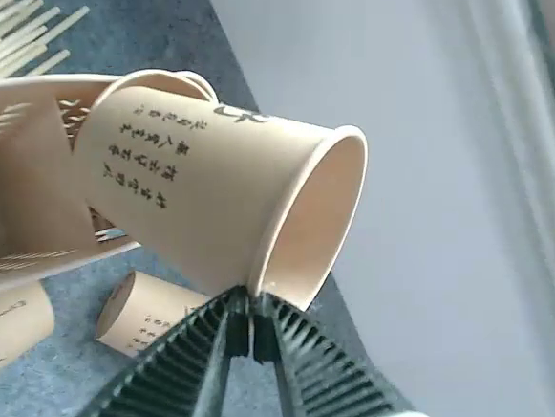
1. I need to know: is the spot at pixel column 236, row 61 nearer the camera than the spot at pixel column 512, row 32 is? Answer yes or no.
no
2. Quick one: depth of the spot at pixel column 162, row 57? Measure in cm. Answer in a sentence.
The z-distance from the camera to the spot at pixel column 162, row 57 is 40.5 centimetres.
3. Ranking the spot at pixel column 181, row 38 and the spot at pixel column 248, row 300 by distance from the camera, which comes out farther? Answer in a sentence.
In terms of distance to the camera, between the spot at pixel column 181, row 38 and the spot at pixel column 248, row 300 the larger belongs to the spot at pixel column 181, row 38.
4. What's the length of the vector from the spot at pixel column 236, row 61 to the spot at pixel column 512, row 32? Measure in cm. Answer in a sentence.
The distance of the spot at pixel column 236, row 61 from the spot at pixel column 512, row 32 is about 27.2 centimetres.
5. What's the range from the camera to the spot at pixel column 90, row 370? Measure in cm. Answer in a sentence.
The z-distance from the camera to the spot at pixel column 90, row 370 is 31.7 centimetres.
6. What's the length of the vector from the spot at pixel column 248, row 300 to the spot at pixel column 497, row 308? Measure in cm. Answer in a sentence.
The estimated distance from the spot at pixel column 497, row 308 to the spot at pixel column 248, row 300 is 36.8 centimetres.
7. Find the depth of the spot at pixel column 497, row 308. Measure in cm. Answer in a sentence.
The estimated depth of the spot at pixel column 497, row 308 from the camera is 41.0 centimetres.
